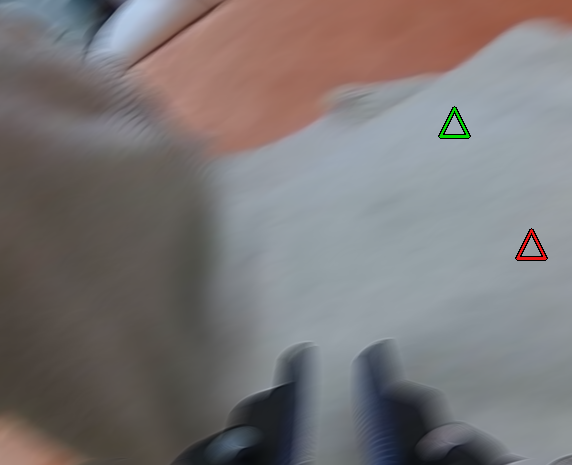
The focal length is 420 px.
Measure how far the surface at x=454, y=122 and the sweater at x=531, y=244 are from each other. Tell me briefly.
Somewhere around 9.3 centimetres.

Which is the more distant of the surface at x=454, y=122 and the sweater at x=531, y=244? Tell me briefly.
That would be the surface at x=454, y=122.

